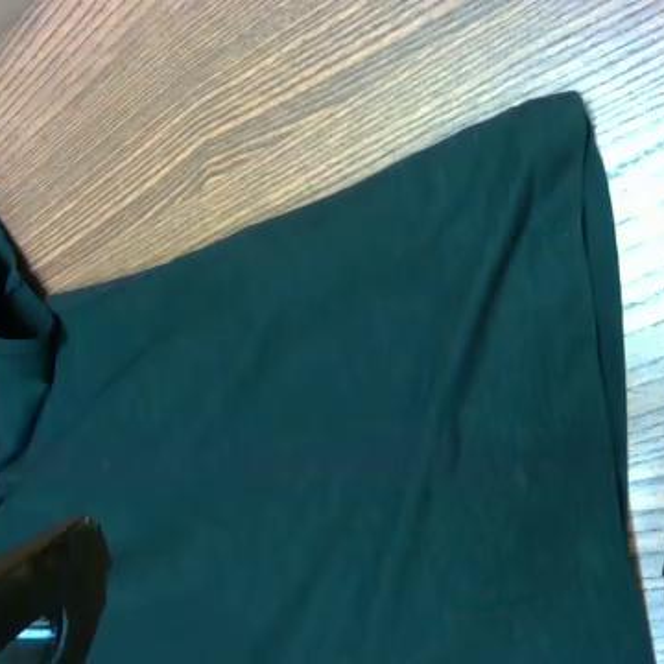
Projected onto the approach axis, the distance from the fingertips to the black fabric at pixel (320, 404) comes to one hundred eighty-four millimetres.
The lateral shift required before the jaws line up with the black fabric is thirty-four millimetres left.
